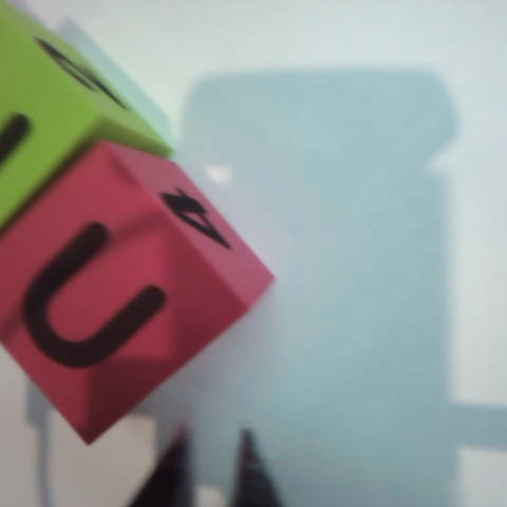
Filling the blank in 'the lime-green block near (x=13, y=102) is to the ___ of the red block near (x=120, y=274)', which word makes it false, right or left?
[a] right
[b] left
[a]
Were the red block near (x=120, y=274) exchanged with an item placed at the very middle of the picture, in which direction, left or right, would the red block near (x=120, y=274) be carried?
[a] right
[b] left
[a]
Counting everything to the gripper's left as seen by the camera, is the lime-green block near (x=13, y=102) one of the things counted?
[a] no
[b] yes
[b]
